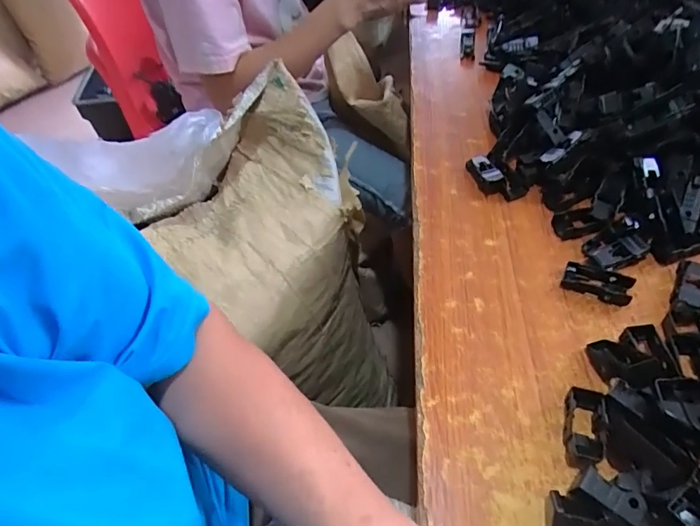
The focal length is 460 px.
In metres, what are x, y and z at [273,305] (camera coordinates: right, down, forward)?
(-0.084, 0.047, 0.512)

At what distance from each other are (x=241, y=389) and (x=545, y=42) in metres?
0.623

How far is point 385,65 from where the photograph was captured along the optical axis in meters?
0.886

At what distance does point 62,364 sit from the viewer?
21.0 centimetres

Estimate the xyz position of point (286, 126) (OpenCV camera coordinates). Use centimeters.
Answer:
(-7.6, -16.4, 55.6)

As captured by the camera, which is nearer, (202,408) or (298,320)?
(202,408)

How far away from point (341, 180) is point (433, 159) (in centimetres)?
12.6

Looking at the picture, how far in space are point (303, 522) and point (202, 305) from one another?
14.7cm

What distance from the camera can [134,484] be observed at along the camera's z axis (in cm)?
23.1

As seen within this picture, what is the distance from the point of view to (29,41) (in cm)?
195.6

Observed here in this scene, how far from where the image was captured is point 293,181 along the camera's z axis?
56.3 cm

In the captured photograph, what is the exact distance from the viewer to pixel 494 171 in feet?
1.601

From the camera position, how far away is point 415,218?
18.61 inches

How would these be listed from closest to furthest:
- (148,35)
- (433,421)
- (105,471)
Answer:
(105,471) → (433,421) → (148,35)

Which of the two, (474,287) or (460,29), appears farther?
(460,29)

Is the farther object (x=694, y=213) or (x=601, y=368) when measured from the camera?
(x=694, y=213)

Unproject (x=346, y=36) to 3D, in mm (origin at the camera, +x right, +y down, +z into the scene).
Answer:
(-6, -348, 714)

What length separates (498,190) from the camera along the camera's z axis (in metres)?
0.486

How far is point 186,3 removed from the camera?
56.3 centimetres

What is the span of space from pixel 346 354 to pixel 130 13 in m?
0.746

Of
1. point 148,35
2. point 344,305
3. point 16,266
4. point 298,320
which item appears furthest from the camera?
point 148,35

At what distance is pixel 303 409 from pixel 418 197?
0.277m

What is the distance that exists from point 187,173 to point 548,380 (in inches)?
19.75
